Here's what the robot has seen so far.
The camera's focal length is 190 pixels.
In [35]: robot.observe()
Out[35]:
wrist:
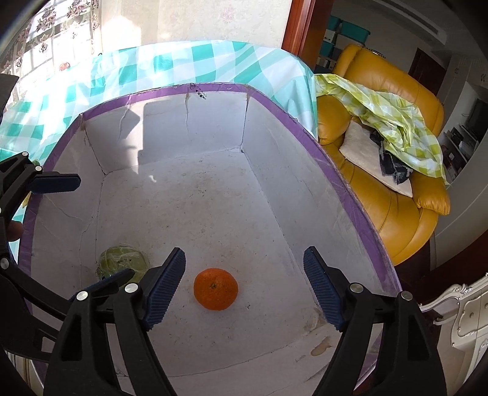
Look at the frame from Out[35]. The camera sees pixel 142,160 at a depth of 10 inches.
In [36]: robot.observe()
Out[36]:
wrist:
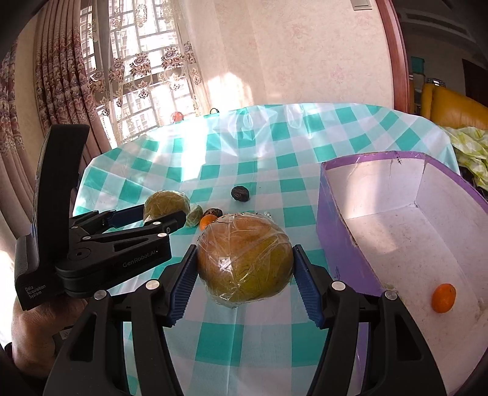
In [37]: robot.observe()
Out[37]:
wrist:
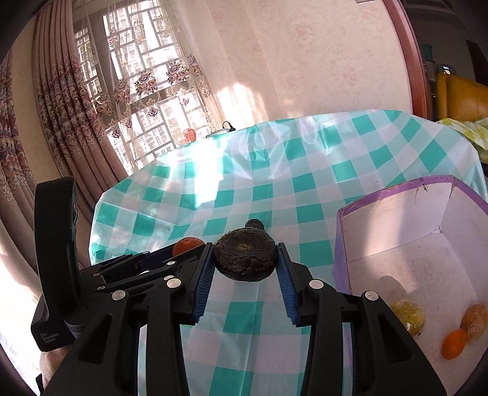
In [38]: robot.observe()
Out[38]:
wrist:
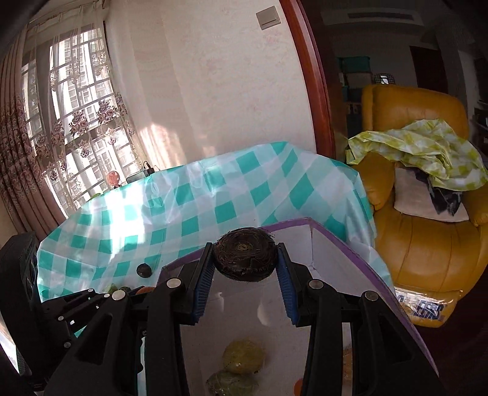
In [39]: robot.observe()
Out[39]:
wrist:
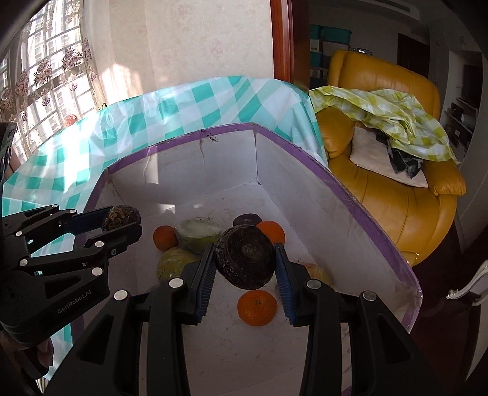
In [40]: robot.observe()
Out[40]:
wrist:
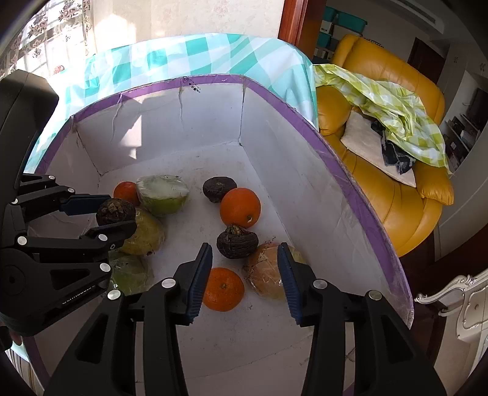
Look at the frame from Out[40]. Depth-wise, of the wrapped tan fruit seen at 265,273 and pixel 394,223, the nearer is the wrapped tan fruit seen at 265,273.
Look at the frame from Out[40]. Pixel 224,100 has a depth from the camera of 9 inches.
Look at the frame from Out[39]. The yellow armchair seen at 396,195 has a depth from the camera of 23 inches.
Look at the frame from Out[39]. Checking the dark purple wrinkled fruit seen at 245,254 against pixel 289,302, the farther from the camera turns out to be the dark purple wrinkled fruit seen at 245,254.
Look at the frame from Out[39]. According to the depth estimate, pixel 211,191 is 13 inches from the camera.
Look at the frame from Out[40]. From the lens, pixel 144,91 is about 7 inches away.
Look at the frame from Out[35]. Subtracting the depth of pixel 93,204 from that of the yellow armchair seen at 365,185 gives 18 inches.
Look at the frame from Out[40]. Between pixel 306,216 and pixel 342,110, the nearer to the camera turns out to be pixel 306,216.
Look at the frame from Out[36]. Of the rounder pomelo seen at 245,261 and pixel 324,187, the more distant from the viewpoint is pixel 324,187.
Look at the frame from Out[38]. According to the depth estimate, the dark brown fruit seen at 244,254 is 4 inches from the camera.
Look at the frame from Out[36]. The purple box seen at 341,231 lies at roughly 6 inches from the camera.
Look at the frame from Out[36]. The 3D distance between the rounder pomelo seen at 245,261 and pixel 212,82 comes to 49 inches.
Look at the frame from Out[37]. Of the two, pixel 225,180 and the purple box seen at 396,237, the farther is pixel 225,180.
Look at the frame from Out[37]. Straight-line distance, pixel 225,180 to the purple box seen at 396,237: 19 inches.
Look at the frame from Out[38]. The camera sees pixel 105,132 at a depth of 40 inches.
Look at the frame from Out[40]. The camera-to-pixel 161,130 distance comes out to 9 inches.
